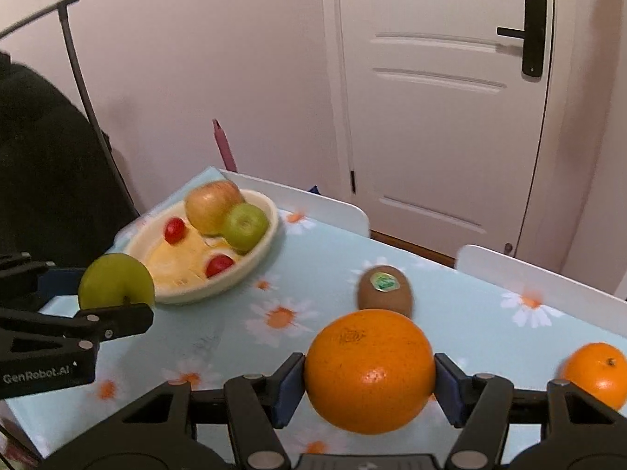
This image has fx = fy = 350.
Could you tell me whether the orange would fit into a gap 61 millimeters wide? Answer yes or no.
Yes
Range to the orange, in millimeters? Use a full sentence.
The camera depth at the orange is 114 millimeters.
